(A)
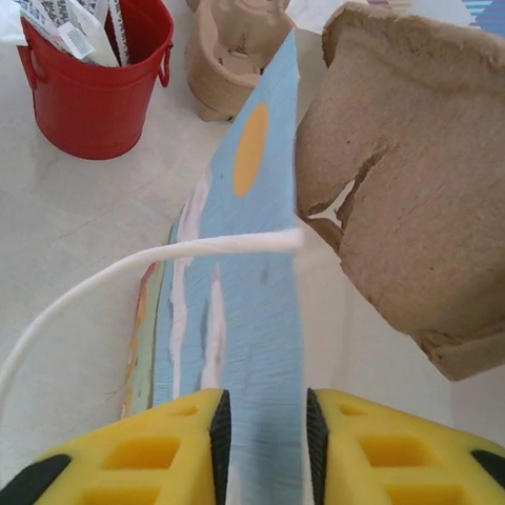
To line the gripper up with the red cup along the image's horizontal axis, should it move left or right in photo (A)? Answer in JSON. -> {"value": "left"}
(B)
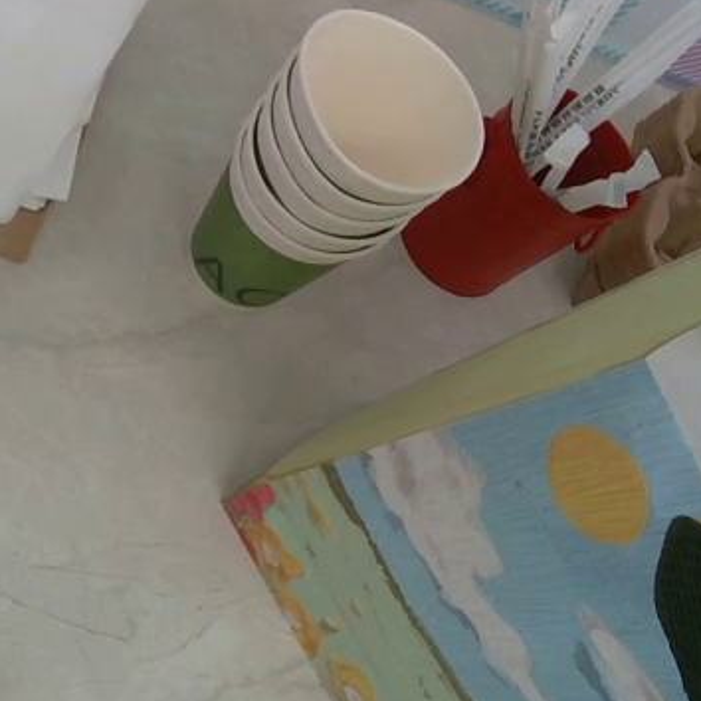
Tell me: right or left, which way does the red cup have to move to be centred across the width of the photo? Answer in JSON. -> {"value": "left"}
